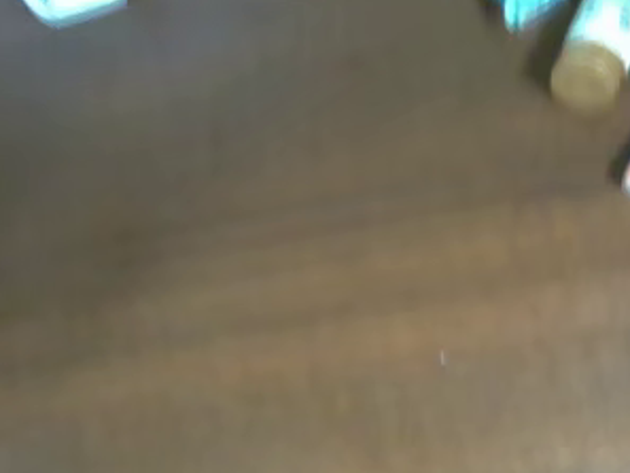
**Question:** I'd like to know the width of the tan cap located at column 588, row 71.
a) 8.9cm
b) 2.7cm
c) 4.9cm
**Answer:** c

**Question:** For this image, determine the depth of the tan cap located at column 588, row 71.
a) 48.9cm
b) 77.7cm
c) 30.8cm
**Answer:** a

